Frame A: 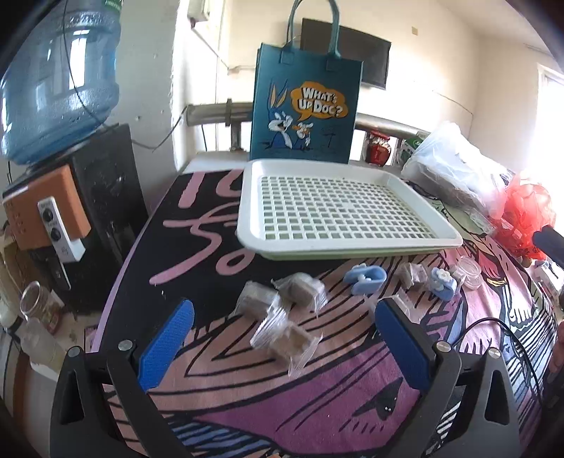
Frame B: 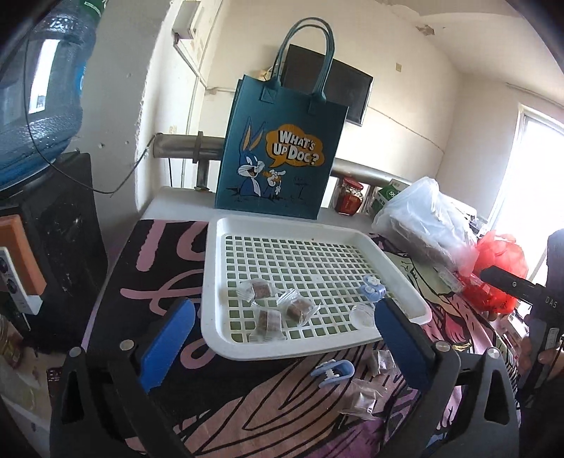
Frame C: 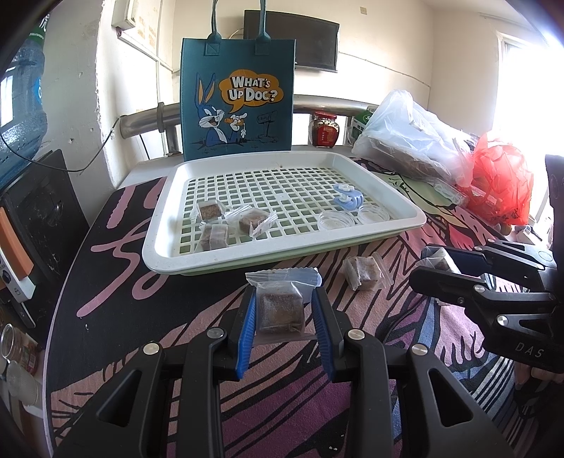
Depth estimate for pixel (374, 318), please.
0.161 metres
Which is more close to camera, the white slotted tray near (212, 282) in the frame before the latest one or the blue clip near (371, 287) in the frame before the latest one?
the white slotted tray
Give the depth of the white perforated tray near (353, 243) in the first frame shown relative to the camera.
0.205 metres
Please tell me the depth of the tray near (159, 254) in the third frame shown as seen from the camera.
0.161 metres
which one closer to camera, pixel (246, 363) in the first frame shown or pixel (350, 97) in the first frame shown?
pixel (246, 363) in the first frame shown
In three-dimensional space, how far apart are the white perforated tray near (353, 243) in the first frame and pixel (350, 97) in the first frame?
0.422 metres
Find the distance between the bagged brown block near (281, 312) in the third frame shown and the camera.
0.104 metres
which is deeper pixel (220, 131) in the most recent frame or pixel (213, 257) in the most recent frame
pixel (220, 131) in the most recent frame
